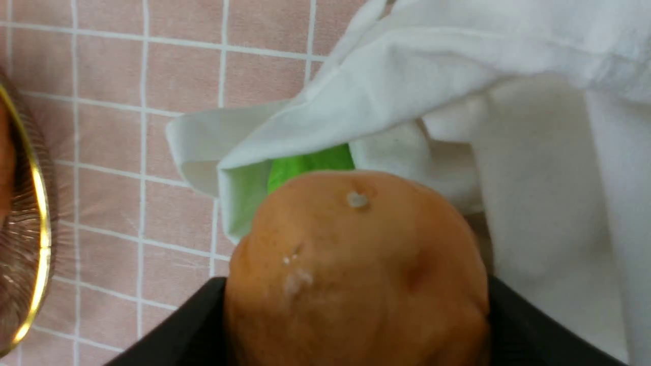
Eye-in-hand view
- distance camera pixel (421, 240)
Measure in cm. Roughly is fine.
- 9 cm.
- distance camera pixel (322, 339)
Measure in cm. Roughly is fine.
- 8 cm.
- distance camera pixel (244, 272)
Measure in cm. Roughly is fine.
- 9 cm.
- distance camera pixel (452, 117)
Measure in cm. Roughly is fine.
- 19 cm.
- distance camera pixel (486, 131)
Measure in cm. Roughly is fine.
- 19 cm.
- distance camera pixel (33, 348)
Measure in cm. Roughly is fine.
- 31 cm.
